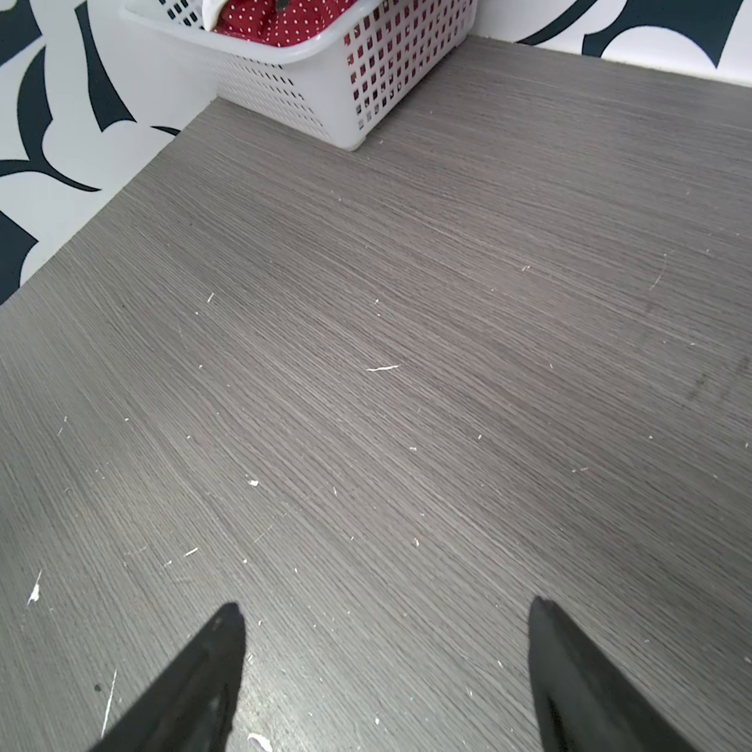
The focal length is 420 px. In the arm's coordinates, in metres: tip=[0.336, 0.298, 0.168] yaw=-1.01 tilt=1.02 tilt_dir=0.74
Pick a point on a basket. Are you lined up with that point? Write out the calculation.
Basket: pixel (334, 85)
Going straight down, the gripper lands at: (467, 630)
Offset right in the image ≈ -0.055 m
Offset up in the image ≈ 0.346 m
Image right, in the arm's axes = (cos(yaw), sin(yaw)) = (cos(-1.01), sin(-1.01)) = (0.532, -0.847)
Image up, in the arm's axes = (-sin(yaw), cos(yaw)) = (0.847, 0.532)
Move = offset right × image right + offset up × image up = -0.055 × (0.532, -0.847) + 0.346 × (0.847, 0.532) = (0.264, 0.231) m
Goal = tip + move = (0.336, 0.298) + (0.264, 0.231) = (0.600, 0.529) m
Distance to move = √(0.264² + 0.231²) = 0.351 m
Lined up (within 0.02 m)? 0.351 ≥ 0.02, so no
